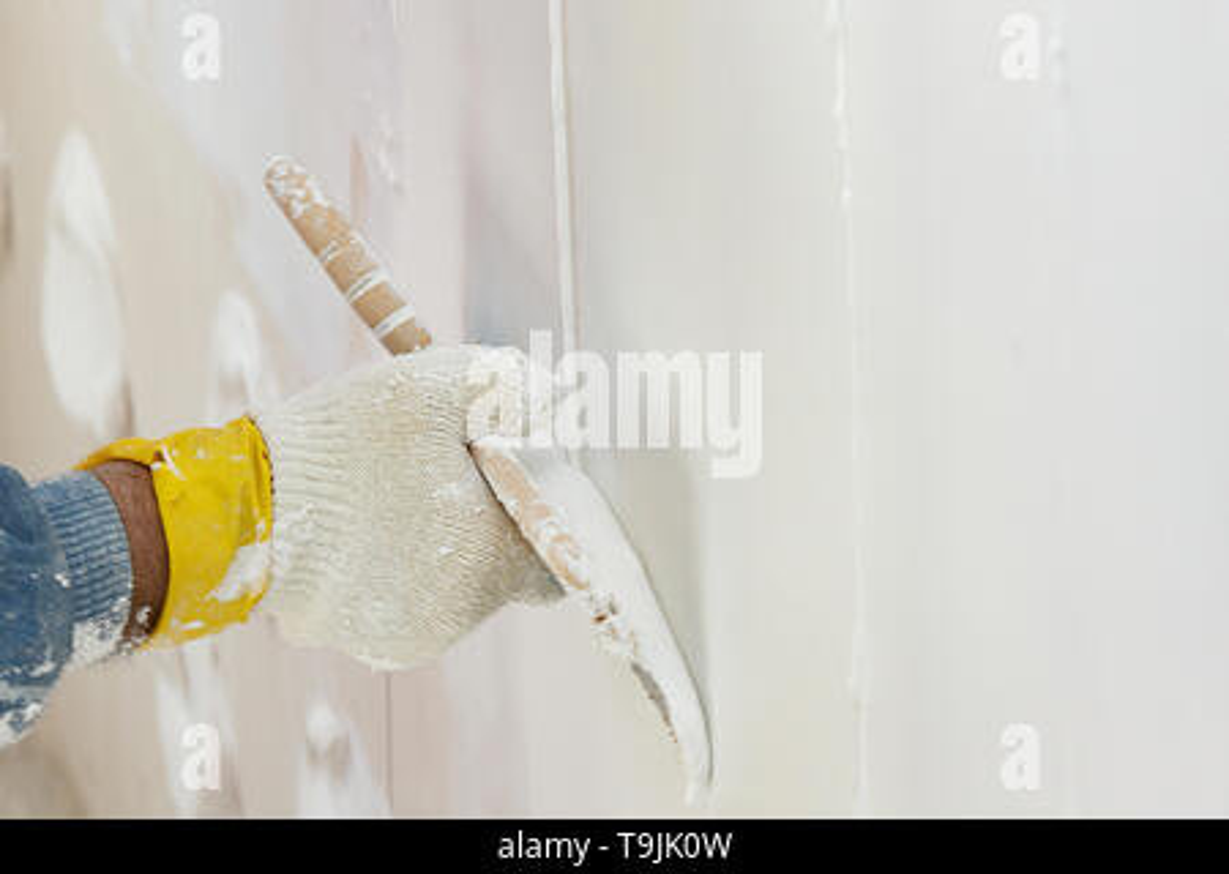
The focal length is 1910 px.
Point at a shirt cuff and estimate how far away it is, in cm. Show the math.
Location: (91, 561)
Endpoints: (75, 473), (107, 656)
Apparent span = sqrt((107 - 75)^2 + (656 - 473)^2) = 186 px
Physical span ≈ 6.4 cm
Distance = focal length * physical span / apparent span = 1910 * 6.4 / 186 = 65.7 cm
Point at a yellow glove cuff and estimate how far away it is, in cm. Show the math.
Location: (208, 523)
Endpoints: (203, 430), (214, 632)
Apparent span = sqrt((214 - 203)^2 + (632 - 430)^2) = 202 px
Physical span ≈ 7.2 cm
Distance = focal length * physical span / apparent span = 1910 * 7.2 / 202 = 68.1 cm
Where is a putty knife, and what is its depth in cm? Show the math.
Location: (523, 482)
Endpoints: (277, 159), (708, 777)
Apparent span = sqrt((708 - 277)^2 + (777 - 159)^2) = 753 px
Physical span ≈ 27.7 cm
Distance = focal length * physical span / apparent span = 1910 * 27.7 / 753 = 70.3 cm
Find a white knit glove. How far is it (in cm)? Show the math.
Location: (389, 514)
Endpoints: (372, 367), (408, 665)
Apparent span = sqrt((408 - 372)^2 + (665 - 367)^2) = 300 px
Physical span ≈ 10.9 cm
Distance = focal length * physical span / apparent span = 1910 * 10.9 / 300 = 69.4 cm
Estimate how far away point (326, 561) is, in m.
0.700
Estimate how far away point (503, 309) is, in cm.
77.5
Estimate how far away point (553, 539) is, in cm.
66.8
